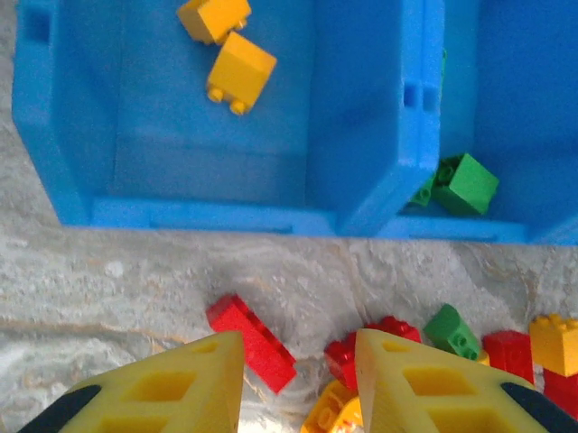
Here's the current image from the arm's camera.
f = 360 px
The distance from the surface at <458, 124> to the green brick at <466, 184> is 67 mm.
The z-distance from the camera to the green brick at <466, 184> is 263 mm.
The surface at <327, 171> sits 222 mm from the camera.
